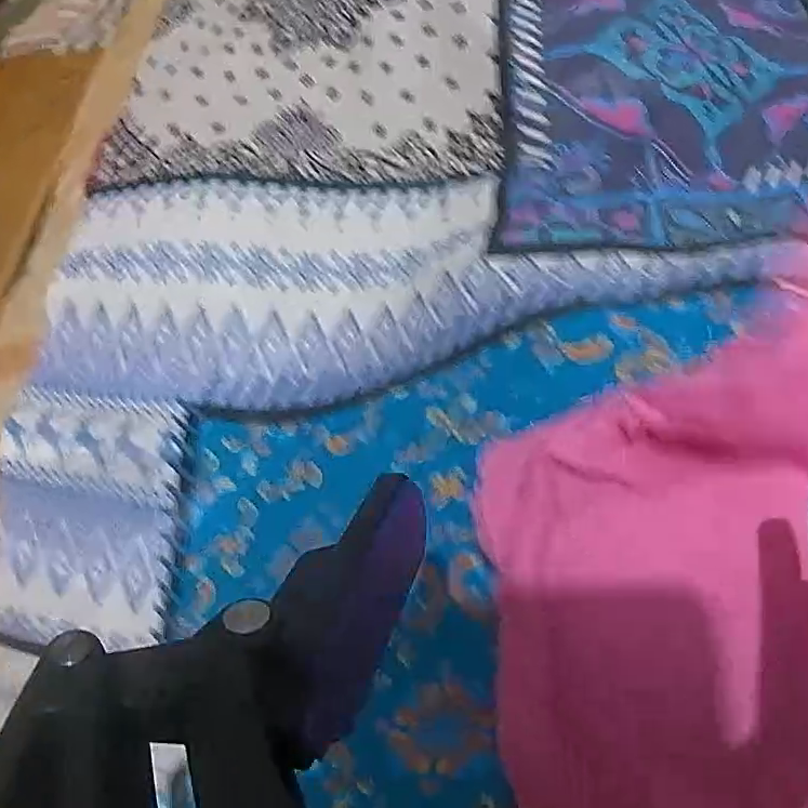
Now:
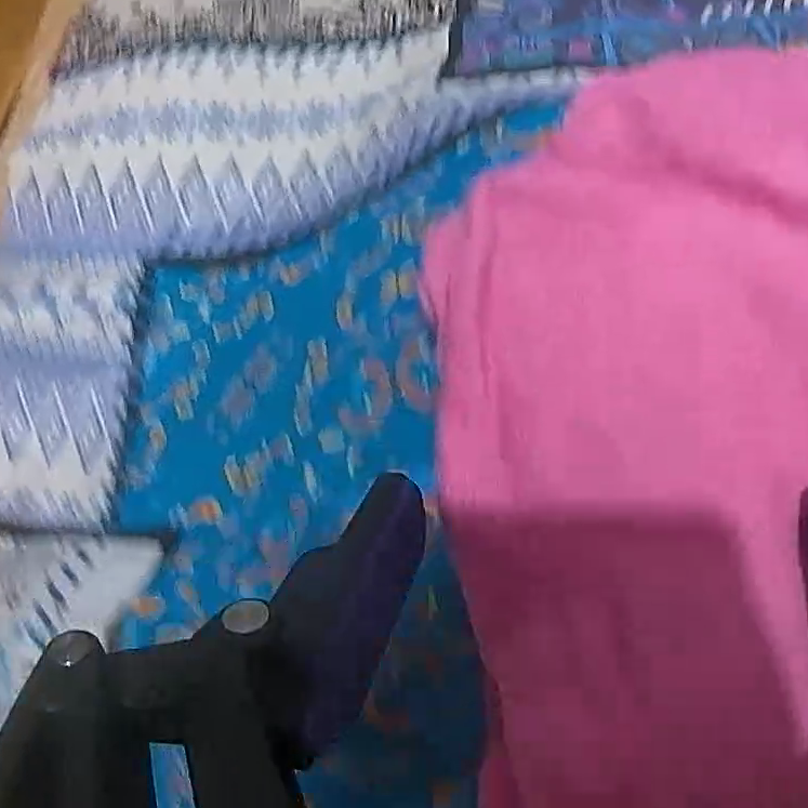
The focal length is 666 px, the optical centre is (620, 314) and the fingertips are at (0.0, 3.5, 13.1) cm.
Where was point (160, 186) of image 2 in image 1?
[201, 331]
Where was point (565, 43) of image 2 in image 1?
[612, 215]
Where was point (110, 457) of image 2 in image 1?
[158, 601]
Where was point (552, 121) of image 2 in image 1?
[601, 332]
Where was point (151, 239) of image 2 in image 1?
[193, 386]
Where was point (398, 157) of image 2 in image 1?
[445, 339]
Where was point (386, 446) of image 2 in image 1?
[441, 647]
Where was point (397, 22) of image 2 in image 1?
[440, 170]
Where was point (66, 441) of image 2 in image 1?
[113, 581]
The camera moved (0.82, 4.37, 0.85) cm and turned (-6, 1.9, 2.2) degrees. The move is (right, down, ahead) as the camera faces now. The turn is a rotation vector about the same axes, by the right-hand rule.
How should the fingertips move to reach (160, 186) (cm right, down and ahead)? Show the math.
In image 1: (201, 331)
Lens distortion: too large to triangulate
Depth by eye ~ 23.1 cm
Right of the camera ~ -19.6 cm
Down from the camera ~ -5.5 cm
From the fingertips = (right, down, depth) - fingertips = (-19.6, -5.5, 23.1) - (0.0, 3.5, 13.1) = (-19.6, -9.0, 10.0) cm
If I closed now, would that point be between the fingertips? no
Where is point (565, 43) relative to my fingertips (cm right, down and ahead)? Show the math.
In image 1: (612, 215)
Lens distortion: too large to triangulate
Depth by eye ~ 26.3 cm
Right of the camera ~ -2.3 cm
Down from the camera ~ -11.4 cm
From the fingertips = (right, down, depth) - fingertips = (-2.3, -11.4, 26.3) - (0.0, 3.5, 13.1) = (-2.3, -14.9, 13.2) cm
If I closed now, would that point be between the fingertips? no
